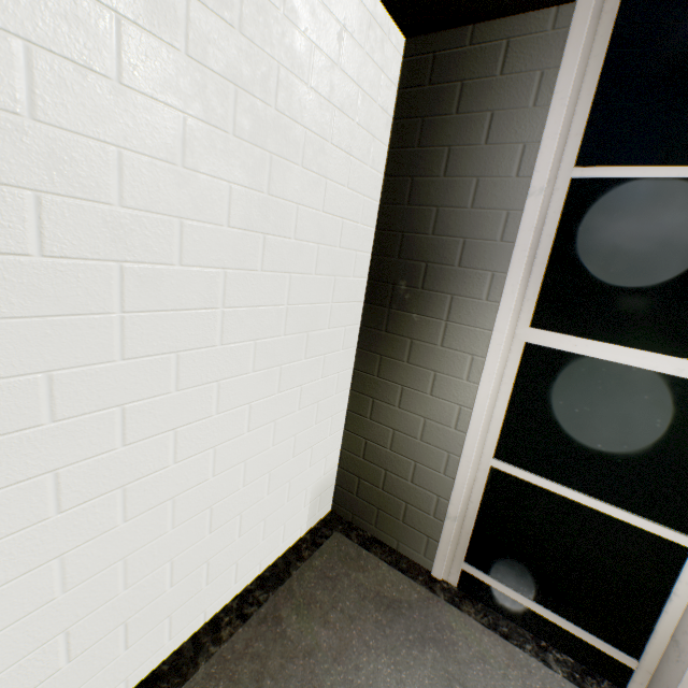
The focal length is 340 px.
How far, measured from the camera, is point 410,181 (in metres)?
2.16

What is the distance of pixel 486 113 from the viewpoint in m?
1.88

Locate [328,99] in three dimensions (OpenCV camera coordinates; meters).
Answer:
(-0.08, -1.19, 1.67)

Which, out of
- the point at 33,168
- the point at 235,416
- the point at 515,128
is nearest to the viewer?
the point at 33,168

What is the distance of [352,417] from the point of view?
2641 mm

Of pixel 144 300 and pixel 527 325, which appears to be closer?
pixel 144 300

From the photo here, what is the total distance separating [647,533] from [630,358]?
0.97 m

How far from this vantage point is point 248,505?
196 cm

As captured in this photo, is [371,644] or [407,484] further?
[407,484]

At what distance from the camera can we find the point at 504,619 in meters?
2.16

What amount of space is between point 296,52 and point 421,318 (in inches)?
59.1

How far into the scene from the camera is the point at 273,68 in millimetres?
1382

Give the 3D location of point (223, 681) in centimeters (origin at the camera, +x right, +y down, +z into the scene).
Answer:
(-58, 162, 166)

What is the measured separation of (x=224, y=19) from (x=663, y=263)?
218cm

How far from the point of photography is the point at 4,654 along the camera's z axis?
3.64ft

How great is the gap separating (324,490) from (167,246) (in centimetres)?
215

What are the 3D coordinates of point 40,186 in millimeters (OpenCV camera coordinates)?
(-794, -412, 900)

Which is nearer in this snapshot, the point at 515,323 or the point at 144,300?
the point at 144,300

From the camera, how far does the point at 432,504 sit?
2357 mm

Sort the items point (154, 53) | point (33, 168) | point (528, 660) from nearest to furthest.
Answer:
1. point (33, 168)
2. point (154, 53)
3. point (528, 660)

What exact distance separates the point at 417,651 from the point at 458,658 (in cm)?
23

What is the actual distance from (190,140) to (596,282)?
80.5 inches

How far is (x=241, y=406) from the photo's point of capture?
67.4 inches
